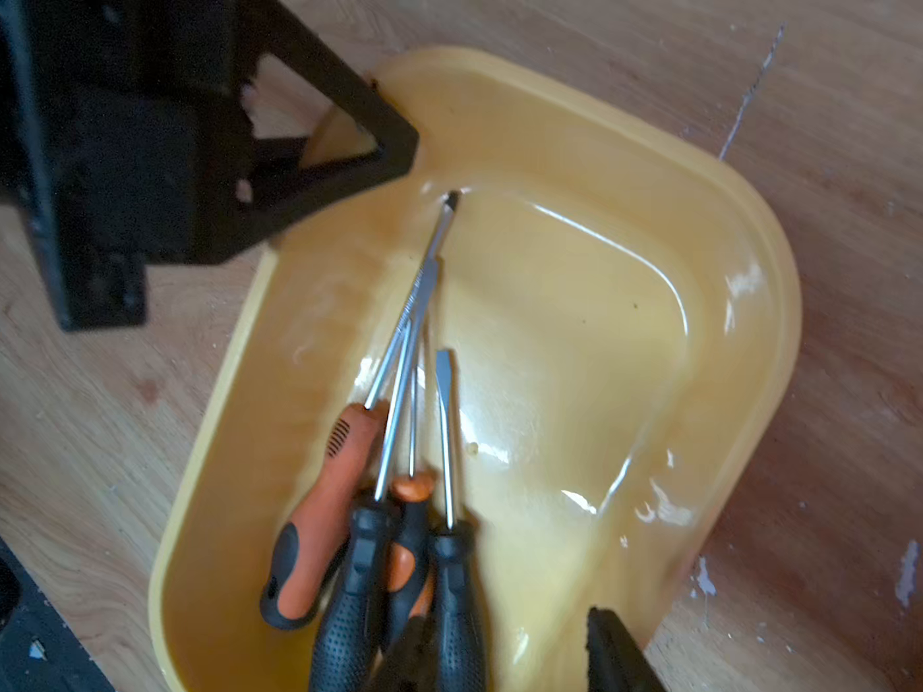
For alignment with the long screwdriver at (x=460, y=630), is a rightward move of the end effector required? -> No.
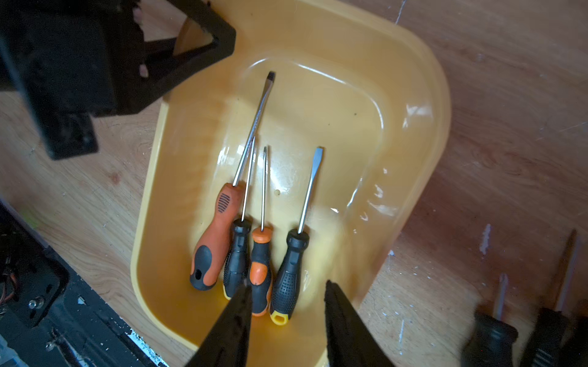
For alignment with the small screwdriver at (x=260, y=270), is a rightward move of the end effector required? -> No.
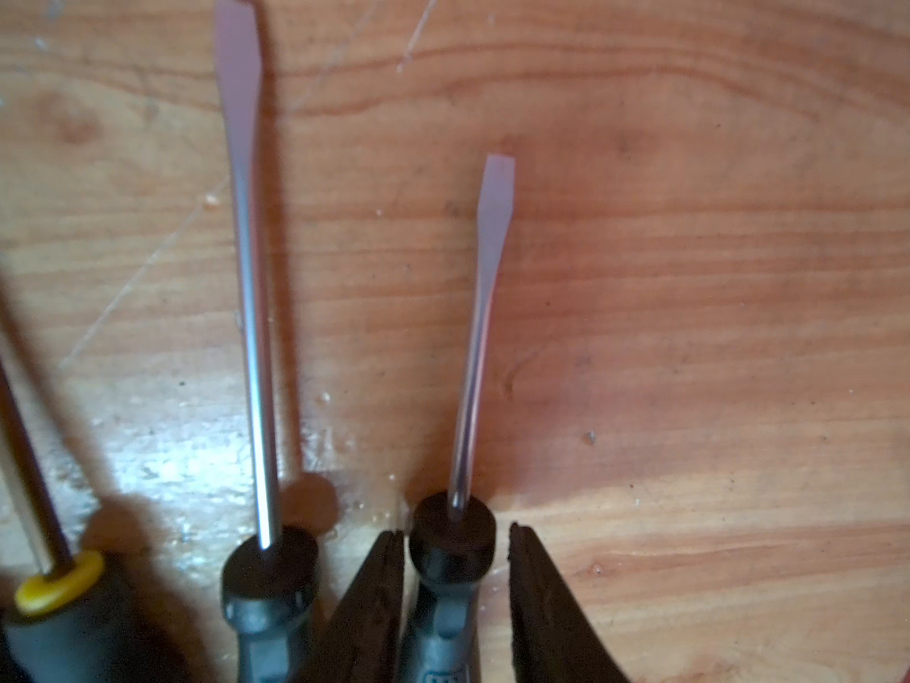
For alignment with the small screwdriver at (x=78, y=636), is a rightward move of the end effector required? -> No.
